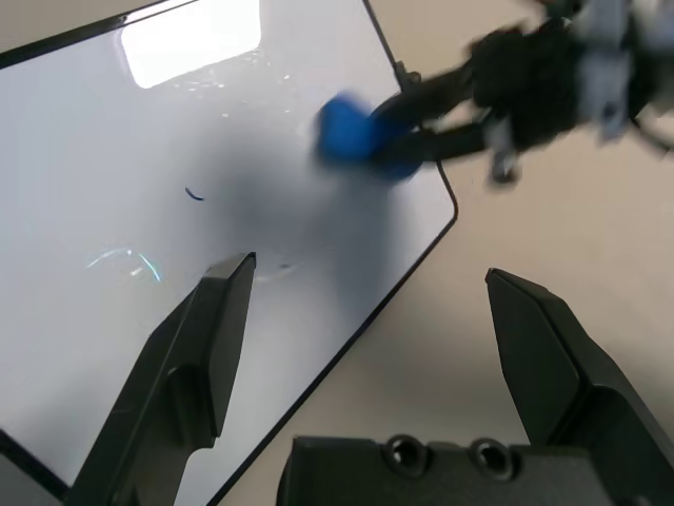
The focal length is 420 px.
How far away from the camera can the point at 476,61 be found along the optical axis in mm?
230

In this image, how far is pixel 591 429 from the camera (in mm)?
82

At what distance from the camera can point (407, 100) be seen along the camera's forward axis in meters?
0.270

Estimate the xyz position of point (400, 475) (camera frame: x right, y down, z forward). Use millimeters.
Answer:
(9, 30, 56)

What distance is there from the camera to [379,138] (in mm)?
282

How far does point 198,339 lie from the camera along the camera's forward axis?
0.274 feet

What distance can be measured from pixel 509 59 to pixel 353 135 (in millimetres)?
102

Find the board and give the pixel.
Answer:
(158, 125)

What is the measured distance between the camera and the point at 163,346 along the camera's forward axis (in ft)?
0.267

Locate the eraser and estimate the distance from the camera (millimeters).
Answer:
(345, 128), 275 millimeters

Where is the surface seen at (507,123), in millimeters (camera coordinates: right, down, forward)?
(91, -70, 221)

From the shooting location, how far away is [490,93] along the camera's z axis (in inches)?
8.59

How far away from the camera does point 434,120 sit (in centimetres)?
27.4
